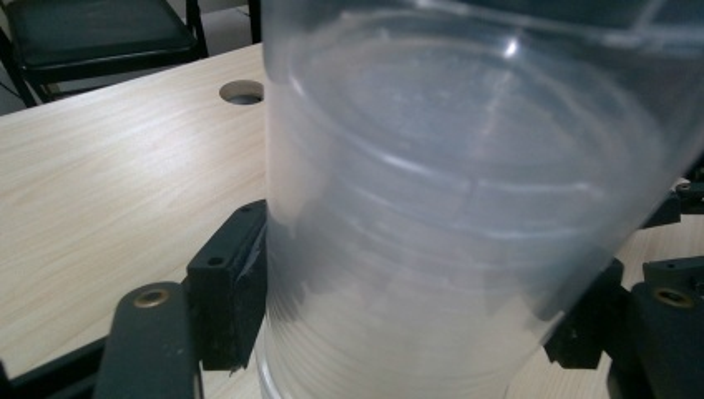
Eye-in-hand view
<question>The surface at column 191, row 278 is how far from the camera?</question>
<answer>around 0.068 m</answer>
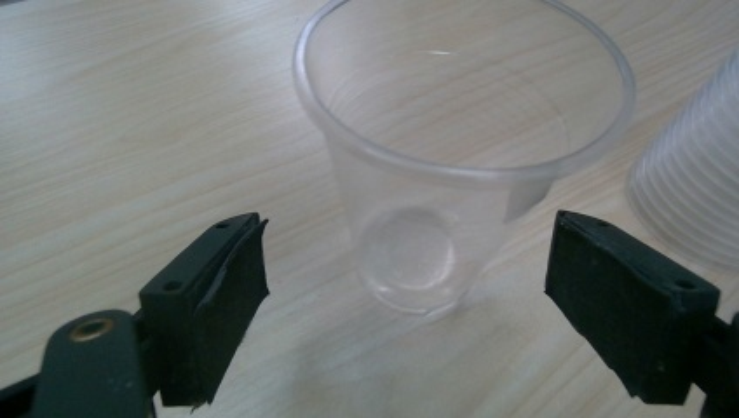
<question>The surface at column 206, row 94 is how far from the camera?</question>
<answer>around 0.213 m</answer>
